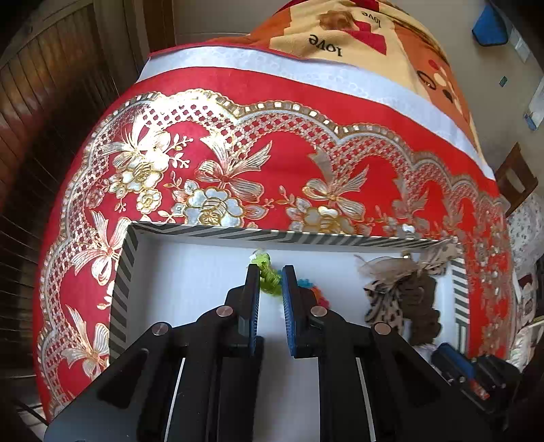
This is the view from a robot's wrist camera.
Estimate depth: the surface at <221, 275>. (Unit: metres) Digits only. 0.155
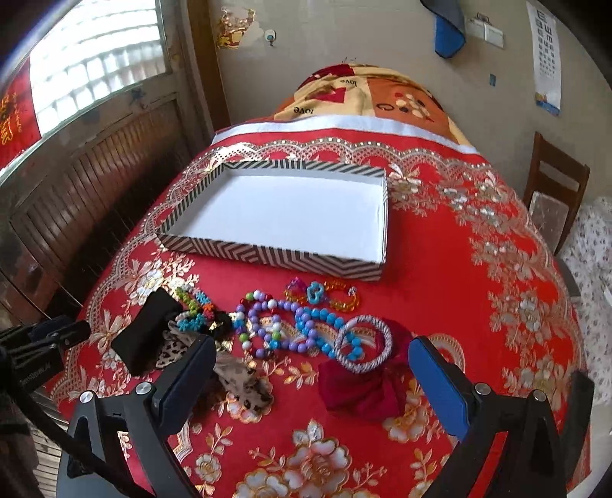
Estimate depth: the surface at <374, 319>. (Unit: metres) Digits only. 0.217
